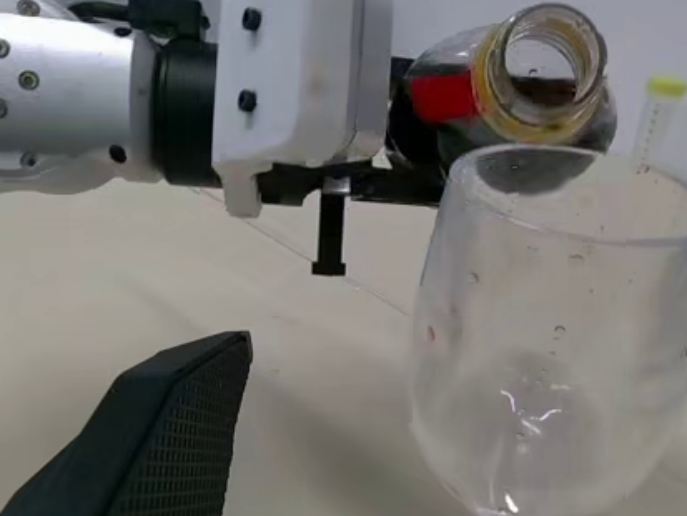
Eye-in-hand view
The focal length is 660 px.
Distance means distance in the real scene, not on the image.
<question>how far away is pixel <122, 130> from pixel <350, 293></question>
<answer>24.8 cm</answer>
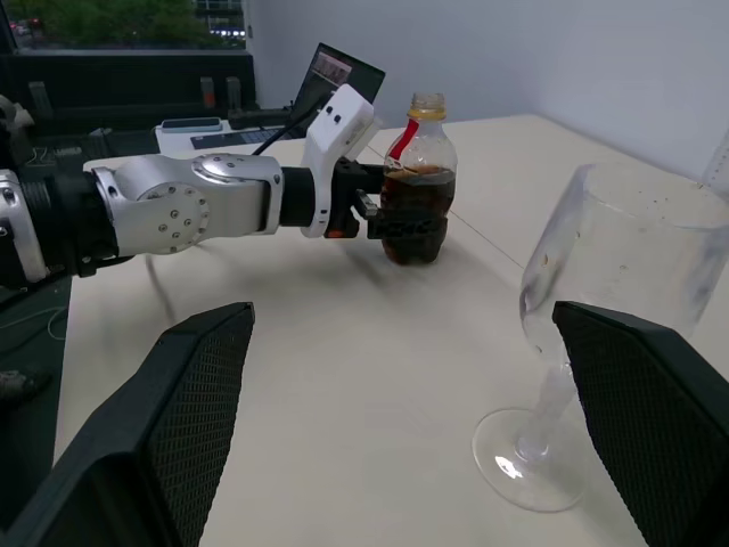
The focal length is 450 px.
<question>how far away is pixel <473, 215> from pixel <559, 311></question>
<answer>43.0 cm</answer>
